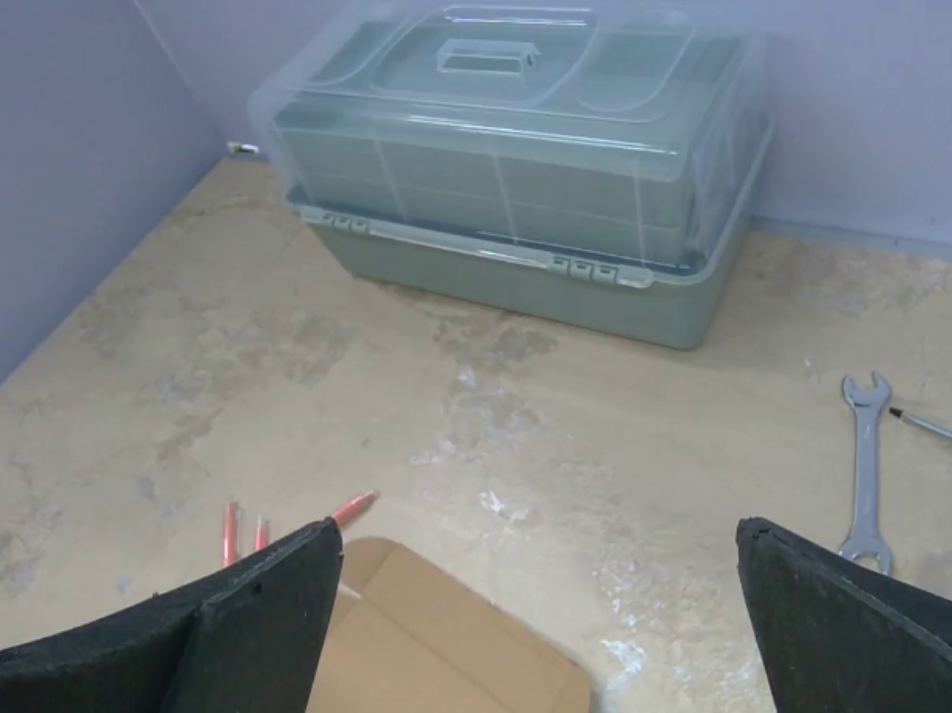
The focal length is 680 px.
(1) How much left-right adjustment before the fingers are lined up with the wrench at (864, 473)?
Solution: Right: 9.3in
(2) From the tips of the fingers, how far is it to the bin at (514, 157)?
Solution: 15.5in
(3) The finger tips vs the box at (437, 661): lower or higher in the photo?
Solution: Higher
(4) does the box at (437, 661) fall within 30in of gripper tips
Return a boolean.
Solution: True
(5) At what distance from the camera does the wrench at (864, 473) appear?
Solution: 19.8in
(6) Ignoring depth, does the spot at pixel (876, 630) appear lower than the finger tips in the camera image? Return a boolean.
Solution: True
